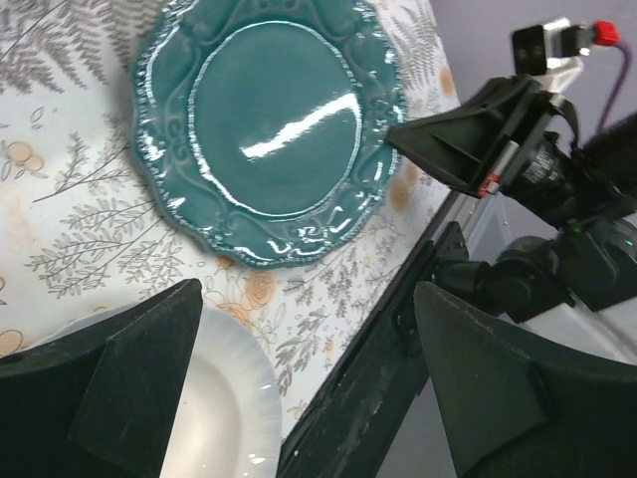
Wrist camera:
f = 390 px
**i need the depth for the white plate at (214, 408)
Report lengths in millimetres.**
Around 247 mm.

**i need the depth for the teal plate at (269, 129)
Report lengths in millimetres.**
Around 276 mm.

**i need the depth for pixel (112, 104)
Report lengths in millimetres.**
Around 226 mm.

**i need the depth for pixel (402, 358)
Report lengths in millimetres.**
Around 442 mm.

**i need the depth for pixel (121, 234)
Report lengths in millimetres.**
Around 229 mm.

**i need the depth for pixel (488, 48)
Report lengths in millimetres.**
Around 547 mm.

